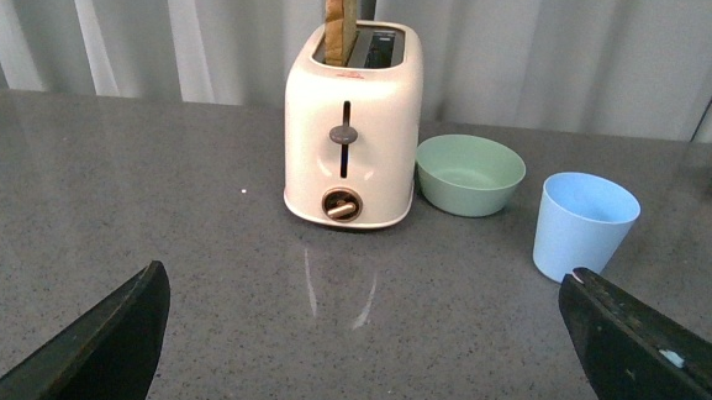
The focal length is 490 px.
**Distance of the cream toaster at 351,116 from the gripper fingertips in m?**
0.335

